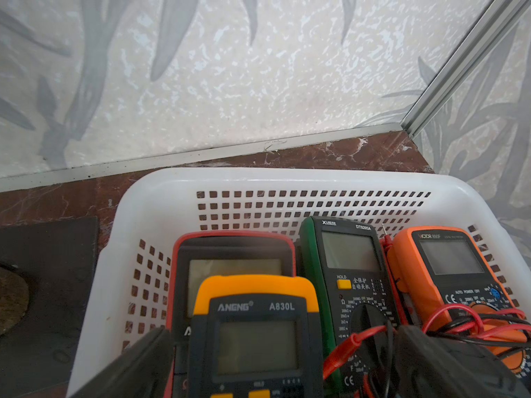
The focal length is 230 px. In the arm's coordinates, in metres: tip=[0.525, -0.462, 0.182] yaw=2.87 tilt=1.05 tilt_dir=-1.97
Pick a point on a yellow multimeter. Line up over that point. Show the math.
Yellow multimeter: at (256, 346)
Going straight down, the gripper lands at: (269, 345)
Gap right in the picture ~ -0.006 m
Gap up in the picture ~ -0.001 m
Picture right, in the arm's axes = (cos(yaw), sin(yaw)) = (cos(2.87), sin(2.87)) = (-0.963, 0.268)
Picture up, in the arm's axes = (-sin(yaw), cos(yaw)) = (-0.268, -0.963)
Move = gap right * picture right + gap up * picture up = -0.006 * (-0.963, 0.268) + (-0.001) * (-0.268, -0.963) = (0.006, -0.001) m
Goal = tip + move = (0.525, -0.462) + (0.006, -0.001) = (0.531, -0.463) m
Distance to move = sqrt(0.006**2 + (-0.001)**2) = 0.006 m
Lined up before moving (within 0.02 m)? 0.006 < 0.02, so yes
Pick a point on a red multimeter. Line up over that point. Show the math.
Red multimeter: at (232, 248)
Going straight down, the gripper lands at: (269, 345)
Gap right in the picture ~ -0.024 m
Gap up in the picture ~ 0.056 m
Picture right, in the arm's axes = (cos(yaw), sin(yaw)) = (cos(2.87), sin(2.87)) = (-0.963, 0.268)
Picture up, in the arm's axes = (-sin(yaw), cos(yaw)) = (-0.268, -0.963)
Move = gap right * picture right + gap up * picture up = -0.024 * (-0.963, 0.268) + 0.056 * (-0.268, -0.963) = (0.008, -0.060) m
Goal = tip + move = (0.525, -0.462) + (0.008, -0.060) = (0.533, -0.522) m
Distance to move = sqrt(0.008**2 + (-0.060)**2) = 0.061 m
Lined up before moving (within 0.02 m)? 0.061 >= 0.02, so no
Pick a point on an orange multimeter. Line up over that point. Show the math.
Orange multimeter: at (449, 259)
Going straight down, the gripper lands at: (269, 345)
Gap right in the picture ~ 0.170 m
Gap up in the picture ~ 0.069 m
Picture right, in the arm's axes = (cos(yaw), sin(yaw)) = (cos(2.87), sin(2.87)) = (-0.963, 0.268)
Picture up, in the arm's axes = (-sin(yaw), cos(yaw)) = (-0.268, -0.963)
Move = gap right * picture right + gap up * picture up = 0.170 * (-0.963, 0.268) + 0.069 * (-0.268, -0.963) = (-0.182, -0.021) m
Goal = tip + move = (0.525, -0.462) + (-0.182, -0.021) = (0.343, -0.483) m
Distance to move = sqrt((-0.182)**2 + (-0.021)**2) = 0.183 m
Lined up before moving (within 0.02 m)? 0.183 >= 0.02, so no
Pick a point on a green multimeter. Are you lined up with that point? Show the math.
Green multimeter: at (347, 252)
Going straight down, the gripper lands at: (269, 345)
Gap right in the picture ~ 0.085 m
Gap up in the picture ~ 0.080 m
Picture right, in the arm's axes = (cos(yaw), sin(yaw)) = (cos(2.87), sin(2.87)) = (-0.963, 0.268)
Picture up, in the arm's axes = (-sin(yaw), cos(yaw)) = (-0.268, -0.963)
Move = gap right * picture right + gap up * picture up = 0.085 * (-0.963, 0.268) + 0.080 * (-0.268, -0.963) = (-0.103, -0.054) m
Goal = tip + move = (0.525, -0.462) + (-0.103, -0.054) = (0.422, -0.516) m
Distance to move = sqrt((-0.103)**2 + (-0.054)**2) = 0.116 m
Lined up (within 0.02 m)? 0.116 >= 0.02, so no
